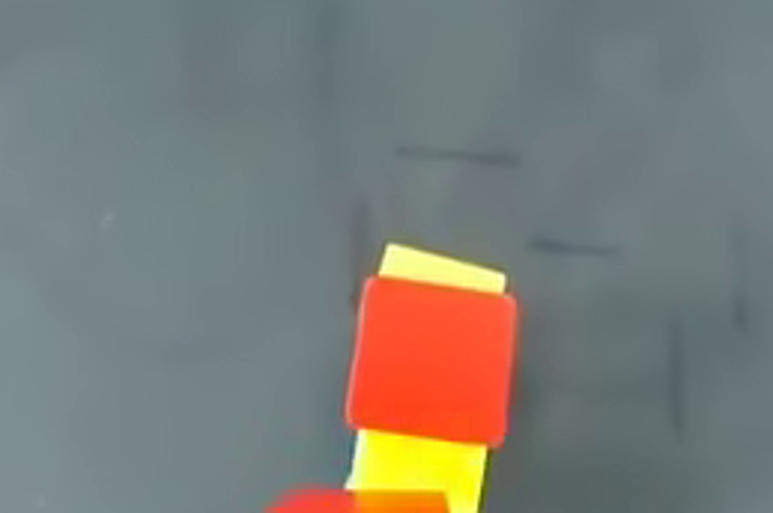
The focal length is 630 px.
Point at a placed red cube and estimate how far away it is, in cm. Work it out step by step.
Pixel: (434, 359)
Edge pixels: (357, 345), (513, 367)
Span in pixels = sqrt((513 - 357)^2 + (367 - 345)^2) = 158 px
Actual span: about 3.0 cm
Distance = focal length * actual span / span in pixels = 630 * 3.0 / 158 = 12.0 cm
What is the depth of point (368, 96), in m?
0.26
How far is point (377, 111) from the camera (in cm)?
25.4
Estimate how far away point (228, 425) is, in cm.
23.6
